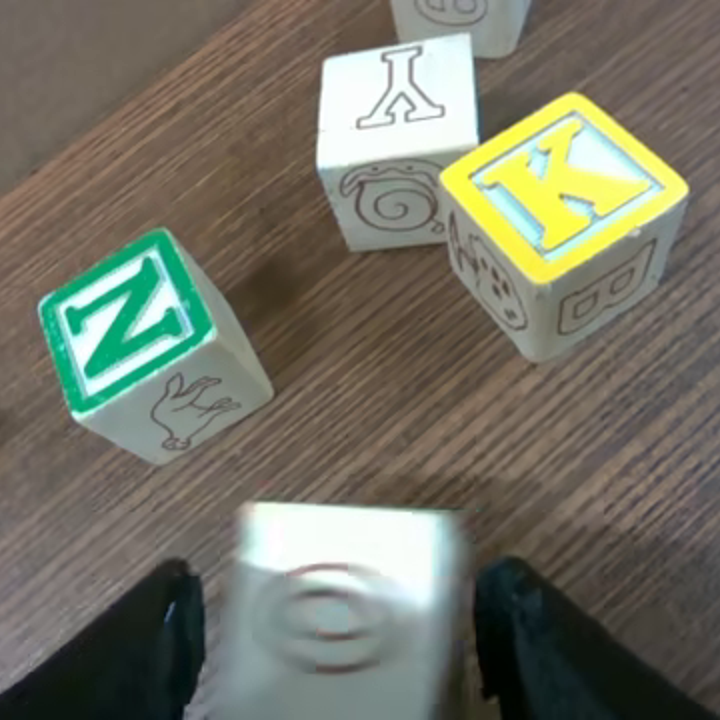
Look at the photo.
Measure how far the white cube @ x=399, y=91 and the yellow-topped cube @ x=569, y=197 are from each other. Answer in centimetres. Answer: That's roughly 4.1 centimetres.
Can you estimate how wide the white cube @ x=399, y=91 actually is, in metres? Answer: About 0.030 metres.
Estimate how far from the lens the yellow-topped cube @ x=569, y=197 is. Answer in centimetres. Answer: Around 10.7 centimetres.
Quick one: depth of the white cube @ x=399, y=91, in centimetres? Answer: About 12.6 centimetres.
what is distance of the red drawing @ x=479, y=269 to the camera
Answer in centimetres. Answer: Estimated at 12.3 centimetres.
